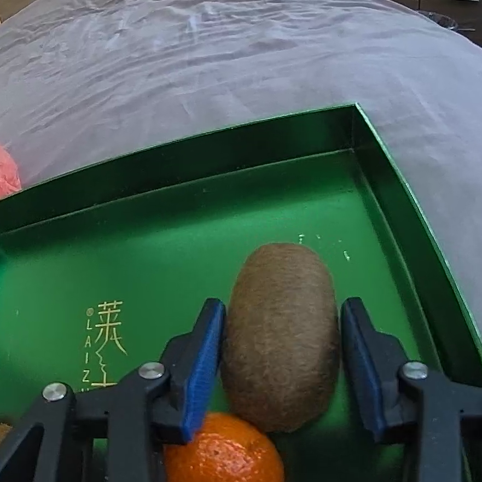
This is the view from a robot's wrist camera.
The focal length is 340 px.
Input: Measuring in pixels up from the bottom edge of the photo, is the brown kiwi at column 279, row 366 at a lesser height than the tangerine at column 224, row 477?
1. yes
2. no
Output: 2
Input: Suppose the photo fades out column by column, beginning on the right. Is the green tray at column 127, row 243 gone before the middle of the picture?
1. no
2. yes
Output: 1
